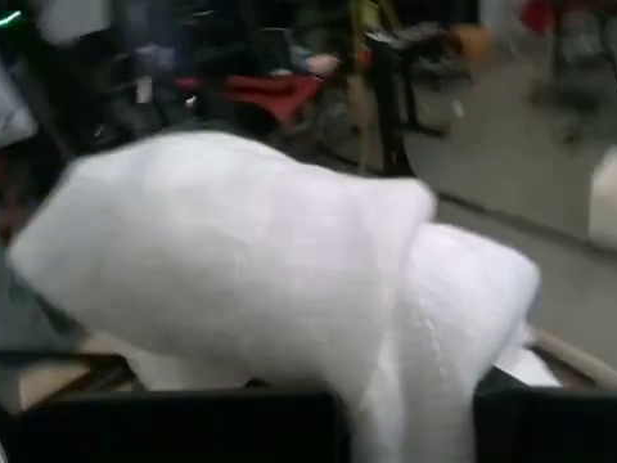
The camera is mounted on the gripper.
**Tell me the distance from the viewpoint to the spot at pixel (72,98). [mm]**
~580 millimeters

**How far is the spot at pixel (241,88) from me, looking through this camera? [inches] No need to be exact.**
~112 inches

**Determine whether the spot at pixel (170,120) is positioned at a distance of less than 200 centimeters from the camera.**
yes

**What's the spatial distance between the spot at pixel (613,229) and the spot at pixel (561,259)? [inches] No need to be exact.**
~10 inches

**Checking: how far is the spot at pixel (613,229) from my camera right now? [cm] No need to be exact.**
~187 centimeters

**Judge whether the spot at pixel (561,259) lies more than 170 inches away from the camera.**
no

